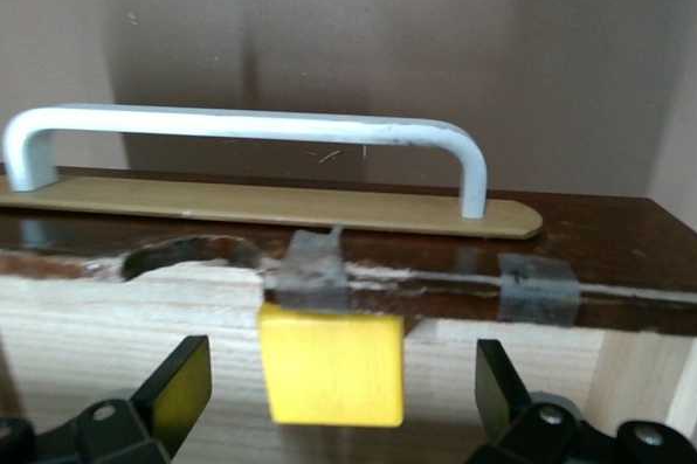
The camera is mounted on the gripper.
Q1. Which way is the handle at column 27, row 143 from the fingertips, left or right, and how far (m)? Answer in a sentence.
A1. The lateral move that lines the hand up with the handle at column 27, row 143 is 0.109m to the left.

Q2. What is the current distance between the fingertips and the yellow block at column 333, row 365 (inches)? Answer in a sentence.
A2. Measured from the fingertips, the yellow block at column 333, row 365 is 0.6in away.

